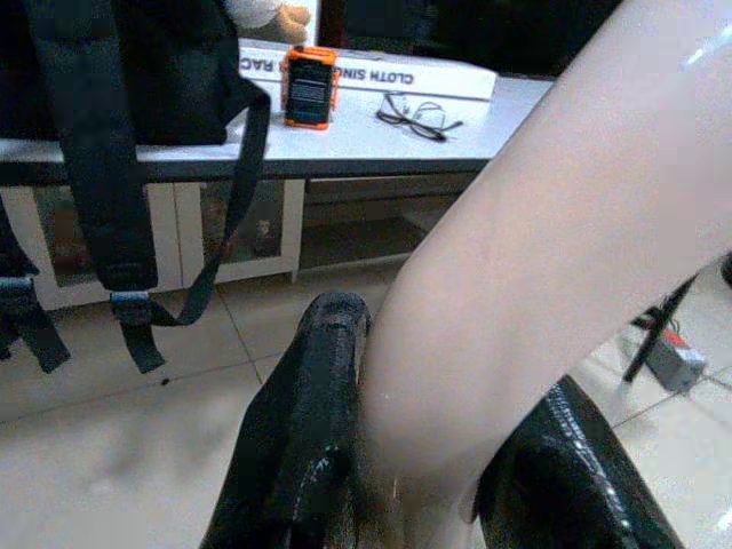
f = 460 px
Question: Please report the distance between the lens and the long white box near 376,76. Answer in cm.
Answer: around 81.8 cm

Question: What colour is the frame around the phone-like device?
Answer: It is orange.

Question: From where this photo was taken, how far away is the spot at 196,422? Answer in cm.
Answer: around 93.9 cm

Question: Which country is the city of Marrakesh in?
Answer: Marrakesh is in Morocco.

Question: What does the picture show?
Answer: A black gripper and a large pale, glossy curved object are in front of a white table holding a black bag, a phone-like device, glasses and a long box, above a tiled floor.

